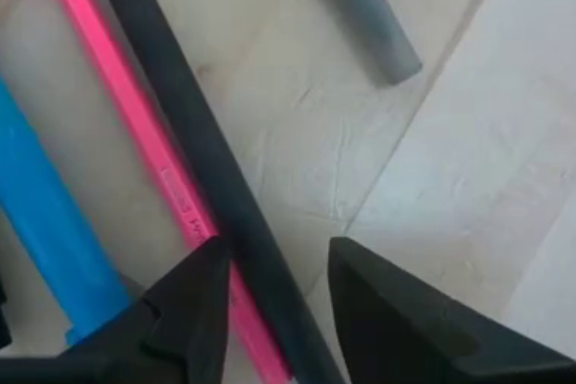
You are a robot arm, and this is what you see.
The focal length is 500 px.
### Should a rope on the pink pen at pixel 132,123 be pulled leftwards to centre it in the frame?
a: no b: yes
a

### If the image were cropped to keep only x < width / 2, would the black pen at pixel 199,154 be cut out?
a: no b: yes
a

